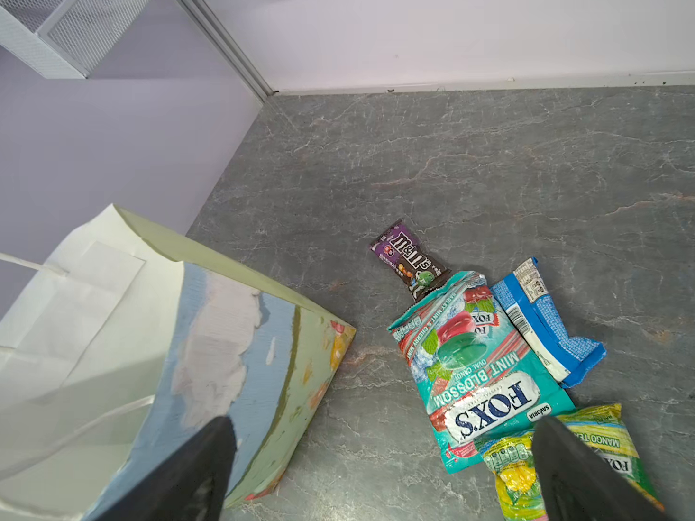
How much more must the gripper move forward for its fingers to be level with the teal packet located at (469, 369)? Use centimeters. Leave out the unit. 18.4
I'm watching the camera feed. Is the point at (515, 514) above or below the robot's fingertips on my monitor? below
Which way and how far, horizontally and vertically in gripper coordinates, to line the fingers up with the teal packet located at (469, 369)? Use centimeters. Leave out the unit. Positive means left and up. -9.1, -15.7
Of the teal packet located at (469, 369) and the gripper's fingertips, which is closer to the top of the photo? the teal packet located at (469, 369)
